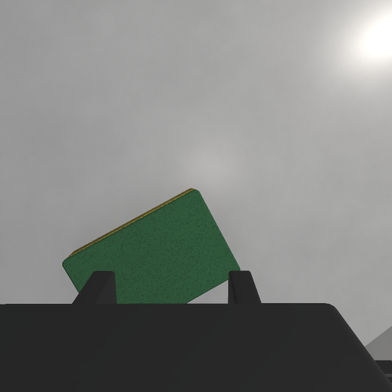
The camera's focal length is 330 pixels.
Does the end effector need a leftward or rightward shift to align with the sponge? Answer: left
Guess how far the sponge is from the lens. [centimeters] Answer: 22.6 cm
